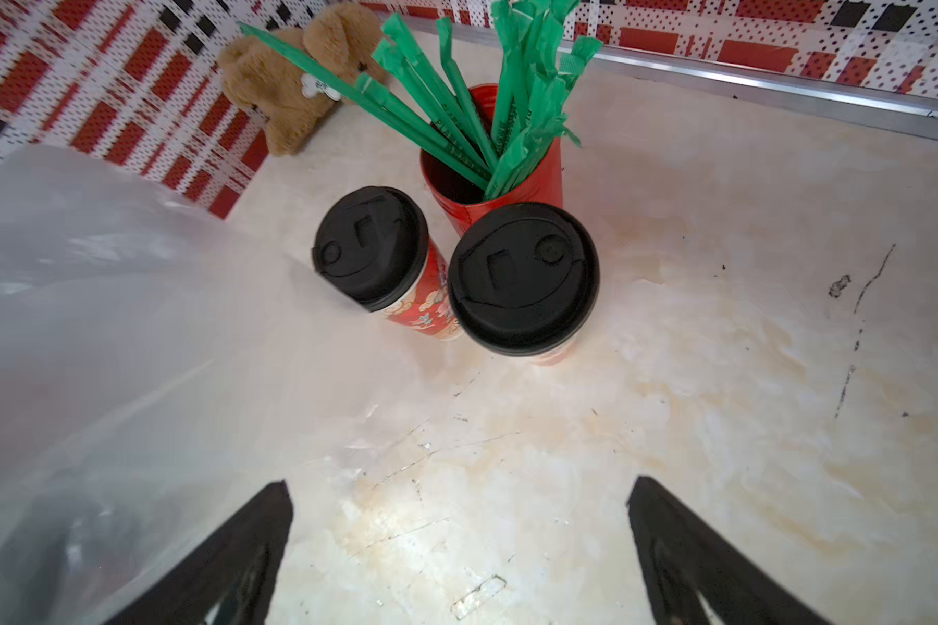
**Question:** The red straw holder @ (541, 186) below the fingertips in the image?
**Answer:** No.

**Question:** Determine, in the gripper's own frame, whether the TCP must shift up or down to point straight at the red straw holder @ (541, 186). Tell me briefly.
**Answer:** You'd move up.

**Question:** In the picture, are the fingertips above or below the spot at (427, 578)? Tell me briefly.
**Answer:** In the picture, the fingertips are above the spot at (427, 578).

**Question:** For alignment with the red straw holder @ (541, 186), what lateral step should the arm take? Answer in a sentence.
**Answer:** The sideways correction needed to align the end effector with the red straw holder @ (541, 186) is 2.5 in right.

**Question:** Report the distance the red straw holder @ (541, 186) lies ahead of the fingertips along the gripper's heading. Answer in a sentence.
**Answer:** The axial distance from the jaws to the red straw holder @ (541, 186) is 8.1 in.

